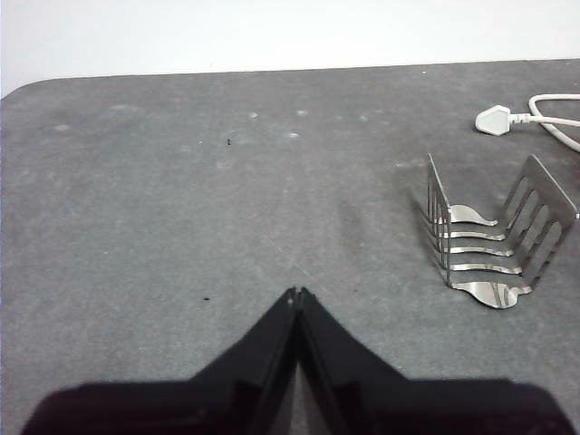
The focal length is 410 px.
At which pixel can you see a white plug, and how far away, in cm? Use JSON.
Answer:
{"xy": [497, 119], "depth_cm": 47.2}

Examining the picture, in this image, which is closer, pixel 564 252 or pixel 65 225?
pixel 564 252

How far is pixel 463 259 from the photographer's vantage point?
0.992 ft

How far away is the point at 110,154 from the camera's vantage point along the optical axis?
448mm

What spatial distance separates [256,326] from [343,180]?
0.306m

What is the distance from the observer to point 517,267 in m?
0.295

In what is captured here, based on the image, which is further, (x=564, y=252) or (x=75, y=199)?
(x=75, y=199)

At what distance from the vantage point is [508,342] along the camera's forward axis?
9.54 inches

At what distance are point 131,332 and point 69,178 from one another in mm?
225

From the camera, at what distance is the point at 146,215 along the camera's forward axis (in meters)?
0.352

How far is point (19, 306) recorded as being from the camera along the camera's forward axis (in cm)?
26.9

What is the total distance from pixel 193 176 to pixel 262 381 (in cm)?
34.9

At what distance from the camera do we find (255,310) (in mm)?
263

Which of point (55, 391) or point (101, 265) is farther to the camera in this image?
point (101, 265)

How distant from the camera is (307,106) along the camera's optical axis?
1.828ft

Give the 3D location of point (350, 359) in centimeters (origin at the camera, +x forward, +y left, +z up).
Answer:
(8.6, -1.1, -2.9)

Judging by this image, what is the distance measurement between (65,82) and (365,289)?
2.036ft

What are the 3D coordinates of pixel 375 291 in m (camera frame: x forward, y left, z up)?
(0.276, -0.053, -0.049)
